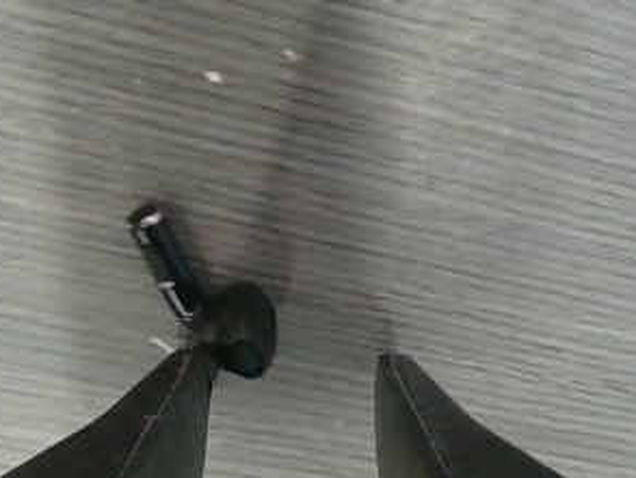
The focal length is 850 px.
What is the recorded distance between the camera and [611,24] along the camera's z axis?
0.127 metres

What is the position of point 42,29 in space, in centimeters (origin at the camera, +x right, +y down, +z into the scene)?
(-3.9, -3.0, 12.0)

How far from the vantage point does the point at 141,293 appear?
0.466 ft

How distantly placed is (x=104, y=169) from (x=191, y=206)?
0.015 meters

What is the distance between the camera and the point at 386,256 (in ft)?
0.468

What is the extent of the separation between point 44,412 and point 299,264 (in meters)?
0.055

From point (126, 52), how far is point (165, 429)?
0.177ft

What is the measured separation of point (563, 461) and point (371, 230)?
68mm

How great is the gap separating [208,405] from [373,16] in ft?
0.237

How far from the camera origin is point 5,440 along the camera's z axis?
155 mm

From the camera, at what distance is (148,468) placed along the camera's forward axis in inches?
3.63

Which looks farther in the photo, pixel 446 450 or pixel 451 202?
pixel 451 202

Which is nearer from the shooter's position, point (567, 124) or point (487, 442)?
point (487, 442)

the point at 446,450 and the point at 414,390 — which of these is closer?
the point at 446,450

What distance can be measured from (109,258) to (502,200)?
65 millimetres

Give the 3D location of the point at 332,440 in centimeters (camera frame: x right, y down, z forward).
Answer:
(0.3, 3.8, 16.1)

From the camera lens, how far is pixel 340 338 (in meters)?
0.150

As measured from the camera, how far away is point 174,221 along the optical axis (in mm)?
136

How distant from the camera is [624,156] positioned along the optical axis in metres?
0.137

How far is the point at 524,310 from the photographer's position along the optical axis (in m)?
0.151

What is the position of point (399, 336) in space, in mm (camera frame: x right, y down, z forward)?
(14, 17, 151)
